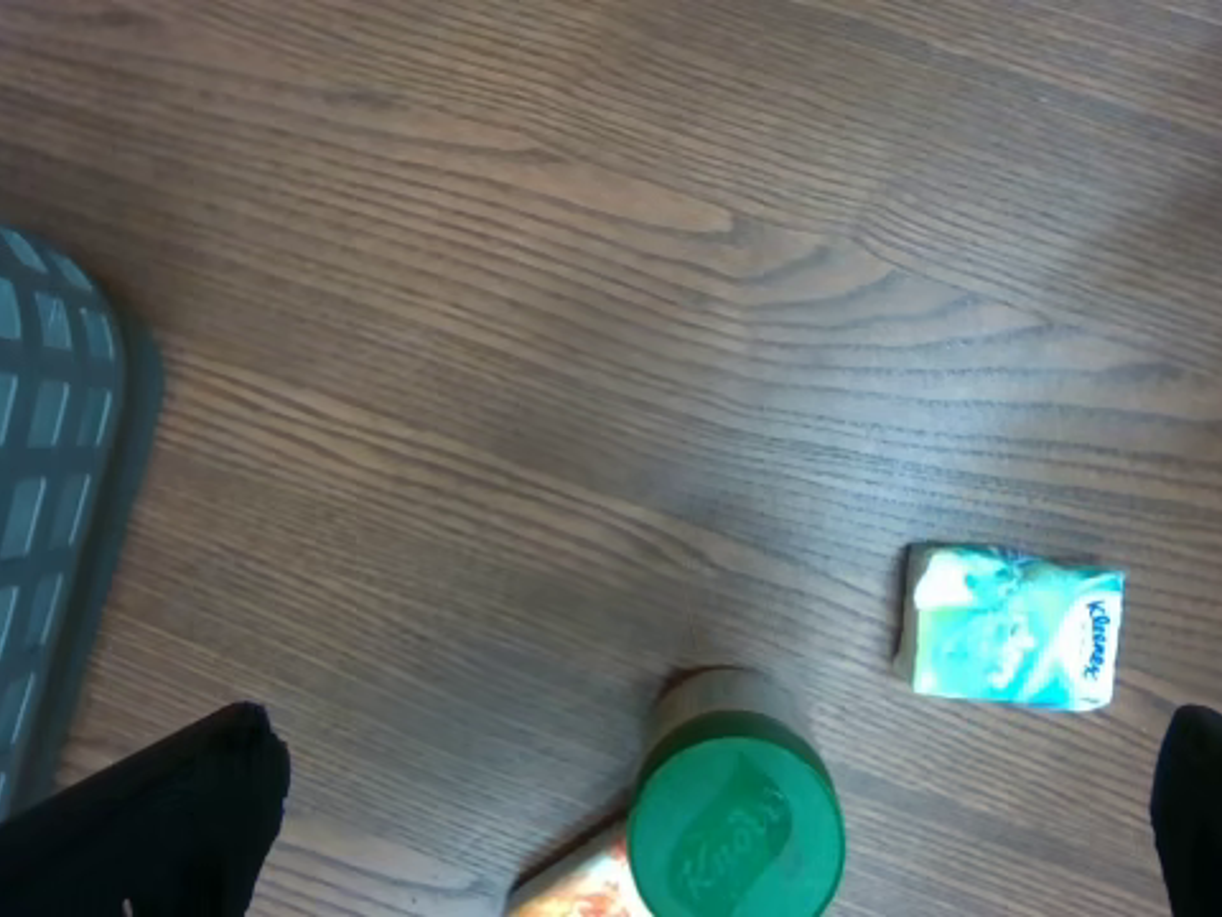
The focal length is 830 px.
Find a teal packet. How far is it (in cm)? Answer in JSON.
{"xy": [1014, 620], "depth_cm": 29.4}
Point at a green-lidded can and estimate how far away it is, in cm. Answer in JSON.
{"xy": [737, 831], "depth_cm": 23.9}
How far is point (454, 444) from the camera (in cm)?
32.8
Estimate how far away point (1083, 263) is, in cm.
32.2
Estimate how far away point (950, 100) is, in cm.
32.5
